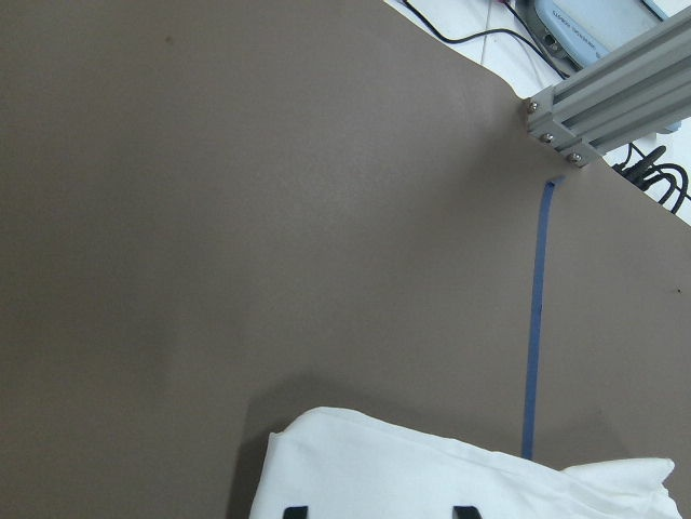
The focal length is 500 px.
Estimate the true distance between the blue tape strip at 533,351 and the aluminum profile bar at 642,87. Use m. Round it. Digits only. 0.18
